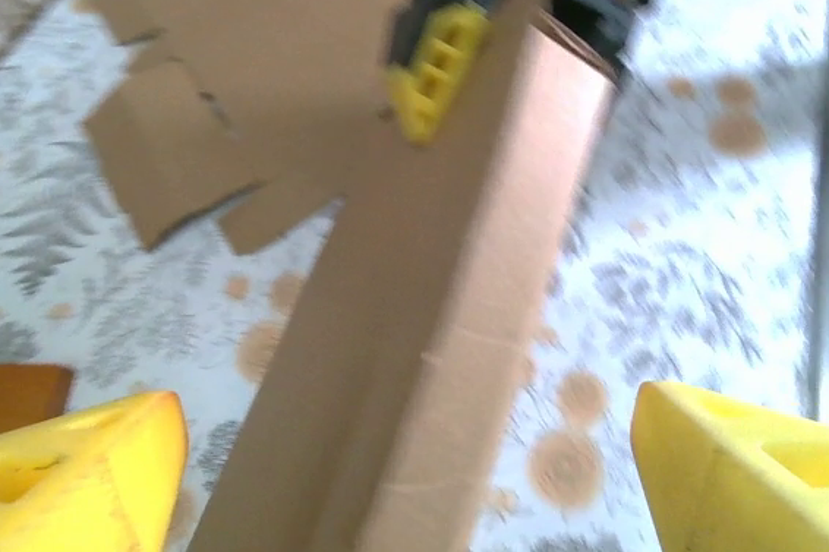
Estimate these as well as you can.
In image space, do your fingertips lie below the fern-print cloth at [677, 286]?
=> Yes.
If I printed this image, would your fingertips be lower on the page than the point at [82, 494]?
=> No.
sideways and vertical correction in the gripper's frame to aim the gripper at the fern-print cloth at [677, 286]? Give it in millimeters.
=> It's 174 mm to the right and 130 mm down.
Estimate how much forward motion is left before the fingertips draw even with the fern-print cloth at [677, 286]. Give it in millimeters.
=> The fern-print cloth at [677, 286]: 233 mm.
